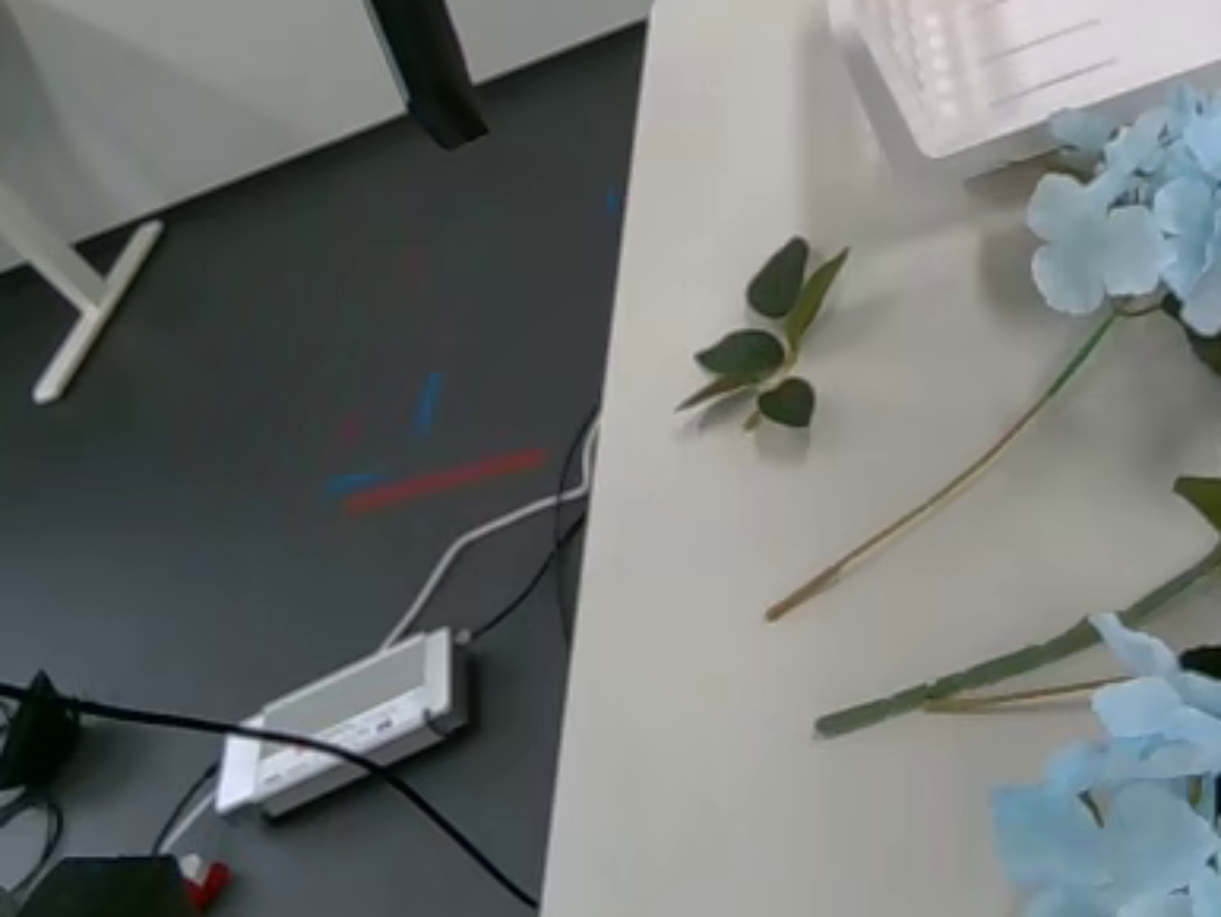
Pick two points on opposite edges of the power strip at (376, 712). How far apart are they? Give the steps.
Real size ≈ 35.1 cm
Edges: (215, 791), (466, 669)
Size in pixels = sqrt((466 - 215)^2 + (791 - 669)^2) = 279 px
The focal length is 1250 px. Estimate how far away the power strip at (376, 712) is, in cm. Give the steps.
Distance from the camera = focal length * real size / size in pixels = 1250 * 35.1 / 279 = 157.3 cm
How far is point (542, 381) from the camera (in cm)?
200.4
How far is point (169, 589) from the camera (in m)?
2.029
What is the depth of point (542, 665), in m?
1.587
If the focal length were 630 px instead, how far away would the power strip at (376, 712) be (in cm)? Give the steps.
Distance from the camera = focal length * real size / size in pixels = 630 * 35.1 / 279 = 79.3 cm
